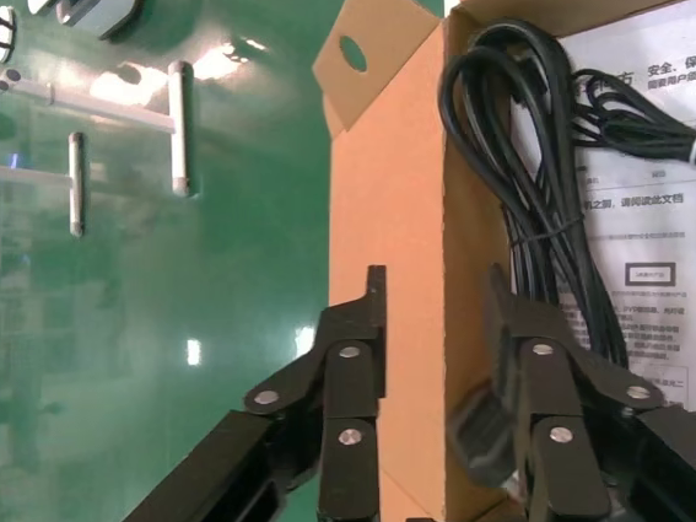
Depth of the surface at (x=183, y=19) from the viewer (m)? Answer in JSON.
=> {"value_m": 2.0}
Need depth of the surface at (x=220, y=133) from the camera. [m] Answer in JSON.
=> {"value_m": 1.8}
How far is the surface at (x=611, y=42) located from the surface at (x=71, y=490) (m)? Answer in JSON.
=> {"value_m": 2.6}
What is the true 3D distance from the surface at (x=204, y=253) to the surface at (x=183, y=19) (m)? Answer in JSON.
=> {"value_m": 0.9}
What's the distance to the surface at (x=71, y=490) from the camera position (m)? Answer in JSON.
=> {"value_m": 2.3}
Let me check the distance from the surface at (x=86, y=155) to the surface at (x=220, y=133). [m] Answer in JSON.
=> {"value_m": 0.9}
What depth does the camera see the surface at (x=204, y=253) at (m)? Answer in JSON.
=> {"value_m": 1.8}
